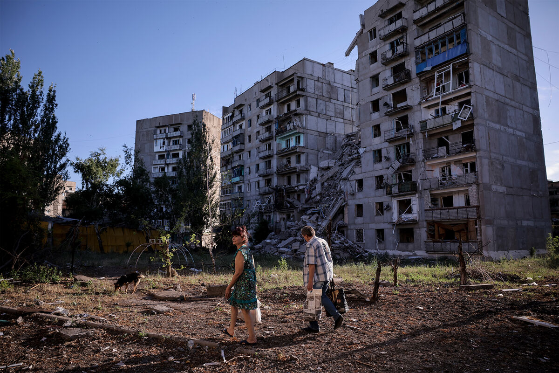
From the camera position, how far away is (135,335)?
621cm

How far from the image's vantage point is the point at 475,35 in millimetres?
28078

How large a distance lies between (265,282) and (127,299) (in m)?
5.13

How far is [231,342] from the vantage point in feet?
18.7

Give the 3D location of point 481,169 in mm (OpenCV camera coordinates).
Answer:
(15469, -1267, 26281)

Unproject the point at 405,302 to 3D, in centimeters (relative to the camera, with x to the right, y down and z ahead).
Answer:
(341, 315, 929)

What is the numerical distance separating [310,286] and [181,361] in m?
2.40

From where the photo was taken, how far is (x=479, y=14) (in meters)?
28.8

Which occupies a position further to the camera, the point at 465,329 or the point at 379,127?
the point at 379,127

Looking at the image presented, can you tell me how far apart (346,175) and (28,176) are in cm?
2902

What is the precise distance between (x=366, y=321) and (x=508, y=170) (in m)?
27.4

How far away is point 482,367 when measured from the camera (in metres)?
4.73

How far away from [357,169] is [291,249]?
436 inches

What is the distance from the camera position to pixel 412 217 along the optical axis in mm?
29812

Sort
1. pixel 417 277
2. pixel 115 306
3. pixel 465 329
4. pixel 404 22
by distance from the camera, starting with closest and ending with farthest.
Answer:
pixel 465 329 < pixel 115 306 < pixel 417 277 < pixel 404 22

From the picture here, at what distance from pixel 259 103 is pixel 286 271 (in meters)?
37.5

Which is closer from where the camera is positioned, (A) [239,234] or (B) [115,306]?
(A) [239,234]

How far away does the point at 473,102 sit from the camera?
27.0 meters

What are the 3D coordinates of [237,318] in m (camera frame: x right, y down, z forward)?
(-0.93, 2.96, 7.69)

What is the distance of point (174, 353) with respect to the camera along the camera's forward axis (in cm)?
540

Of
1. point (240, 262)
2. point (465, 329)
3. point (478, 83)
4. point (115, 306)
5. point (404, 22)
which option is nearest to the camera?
point (240, 262)

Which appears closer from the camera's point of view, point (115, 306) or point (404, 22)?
point (115, 306)

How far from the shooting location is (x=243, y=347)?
5.42 meters
